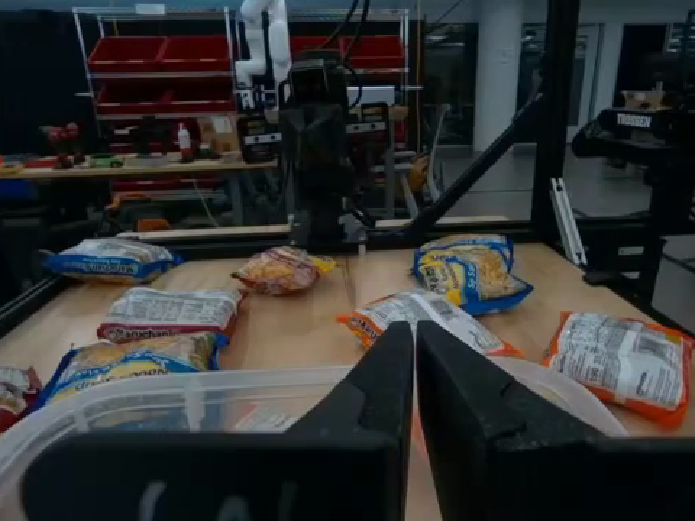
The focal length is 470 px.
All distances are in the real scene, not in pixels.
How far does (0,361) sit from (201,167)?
2536 mm

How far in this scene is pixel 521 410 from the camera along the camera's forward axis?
0.208ft

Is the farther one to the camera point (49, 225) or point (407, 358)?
point (49, 225)

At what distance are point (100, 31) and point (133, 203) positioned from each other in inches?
86.53

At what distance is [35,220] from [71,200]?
0.358 meters

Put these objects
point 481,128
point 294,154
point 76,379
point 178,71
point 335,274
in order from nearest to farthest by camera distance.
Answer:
point 76,379 < point 294,154 < point 335,274 < point 178,71 < point 481,128

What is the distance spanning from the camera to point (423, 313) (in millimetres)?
469

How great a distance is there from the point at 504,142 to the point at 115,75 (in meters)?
4.118

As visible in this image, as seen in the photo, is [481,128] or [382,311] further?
[481,128]

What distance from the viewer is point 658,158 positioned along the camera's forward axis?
0.768 m

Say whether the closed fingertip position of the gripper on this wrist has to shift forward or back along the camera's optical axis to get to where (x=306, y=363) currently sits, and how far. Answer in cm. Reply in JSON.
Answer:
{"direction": "forward", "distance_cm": 35.4}

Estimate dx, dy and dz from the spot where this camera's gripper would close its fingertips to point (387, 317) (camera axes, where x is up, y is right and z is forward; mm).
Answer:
(-37, 23, 356)

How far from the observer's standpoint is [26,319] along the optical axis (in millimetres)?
585

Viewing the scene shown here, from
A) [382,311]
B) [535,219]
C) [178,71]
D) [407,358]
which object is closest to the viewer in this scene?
[407,358]

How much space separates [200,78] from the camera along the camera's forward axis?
4.176 metres

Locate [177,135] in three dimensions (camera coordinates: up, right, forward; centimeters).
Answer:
(85.8, -116.0, 329.4)

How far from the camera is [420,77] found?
14.934 ft

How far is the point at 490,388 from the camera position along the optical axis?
0.070m

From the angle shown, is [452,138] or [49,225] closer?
[49,225]

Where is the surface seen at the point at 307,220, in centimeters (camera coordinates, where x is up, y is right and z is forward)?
(6.4, -6.3, 77.0)

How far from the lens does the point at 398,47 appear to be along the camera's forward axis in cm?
444.9

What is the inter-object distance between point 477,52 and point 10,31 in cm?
401.3

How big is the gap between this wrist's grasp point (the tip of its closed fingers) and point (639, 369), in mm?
356

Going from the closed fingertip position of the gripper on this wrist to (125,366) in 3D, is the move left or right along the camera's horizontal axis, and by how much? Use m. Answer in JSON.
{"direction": "left", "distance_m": 0.195}

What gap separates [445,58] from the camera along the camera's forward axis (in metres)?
4.597

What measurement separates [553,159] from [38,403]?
0.736 meters

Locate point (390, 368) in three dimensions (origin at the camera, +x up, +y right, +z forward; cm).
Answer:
(-1.8, 0.7, 7.9)
